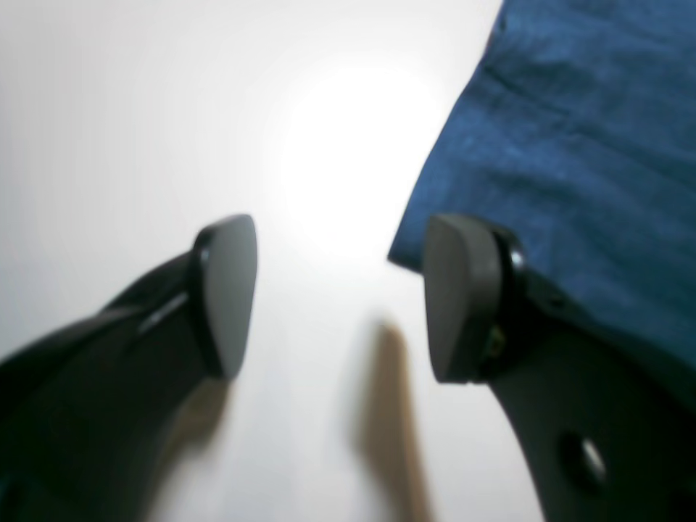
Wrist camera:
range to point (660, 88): 18.0 cm.
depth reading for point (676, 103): 17.8 cm.
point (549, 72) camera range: 17.4 cm.
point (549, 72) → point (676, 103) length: 6.1 cm.
